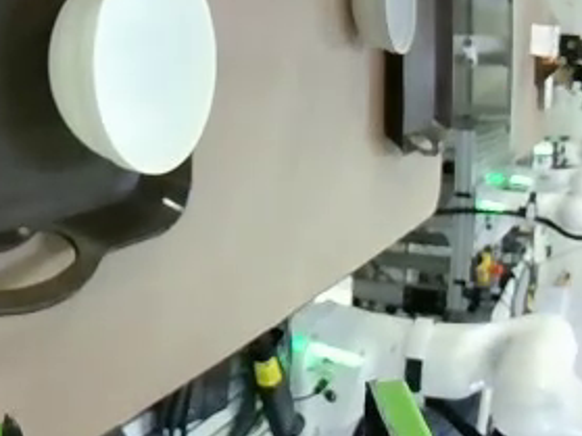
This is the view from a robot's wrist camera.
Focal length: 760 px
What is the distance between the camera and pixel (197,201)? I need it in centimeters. Roughly 52.8 cm
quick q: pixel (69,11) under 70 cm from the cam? Yes
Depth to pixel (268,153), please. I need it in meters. Roughly 0.631 m
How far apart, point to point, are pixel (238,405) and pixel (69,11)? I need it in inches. Roughly 28.3 in
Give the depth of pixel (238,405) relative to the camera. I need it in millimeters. Roughly 962 mm
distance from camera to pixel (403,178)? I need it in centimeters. Roughly 104.9 cm
